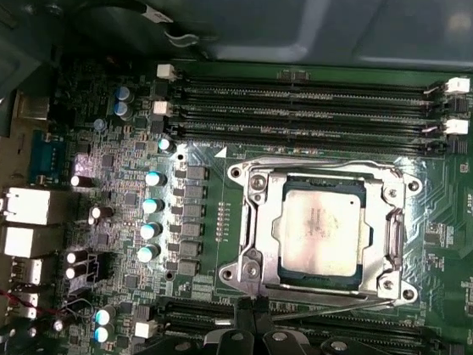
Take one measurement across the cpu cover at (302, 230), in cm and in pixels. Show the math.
Actual span ≈ 8.3 cm
Edges: (240, 227), (403, 235)
Span in the image = √((403 - 240)² + (235 - 227)²) = 163 px
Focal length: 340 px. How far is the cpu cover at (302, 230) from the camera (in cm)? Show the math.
Depth = focal length · actual span / span in the image = 340 · 8.3 / 163 = 17.3 cm
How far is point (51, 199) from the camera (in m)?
0.169
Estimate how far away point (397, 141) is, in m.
0.177
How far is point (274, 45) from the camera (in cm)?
18.0
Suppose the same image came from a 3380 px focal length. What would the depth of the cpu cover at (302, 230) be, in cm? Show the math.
Depth = focal length · actual span / span in the image = 3380 · 8.3 / 163 = 172.1 cm
